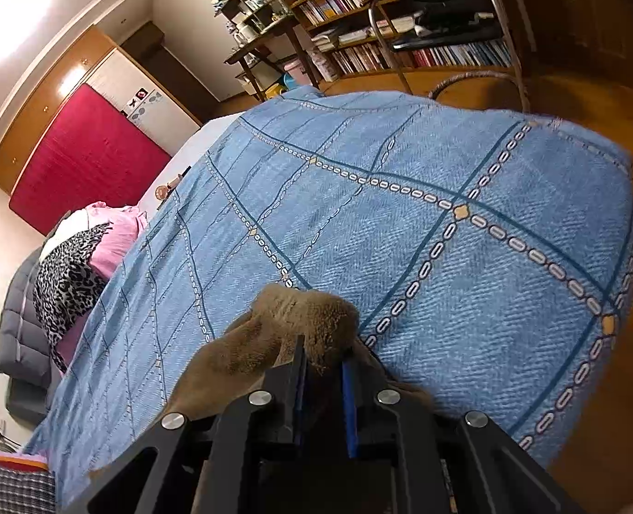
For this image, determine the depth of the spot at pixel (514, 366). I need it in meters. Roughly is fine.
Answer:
0.12 m.
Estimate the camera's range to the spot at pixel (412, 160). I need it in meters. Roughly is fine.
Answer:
0.25 m.
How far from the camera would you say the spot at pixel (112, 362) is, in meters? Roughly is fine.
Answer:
0.50 m.
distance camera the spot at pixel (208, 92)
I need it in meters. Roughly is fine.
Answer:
4.92 m.
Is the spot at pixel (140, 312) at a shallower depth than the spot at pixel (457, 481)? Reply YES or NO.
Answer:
NO.
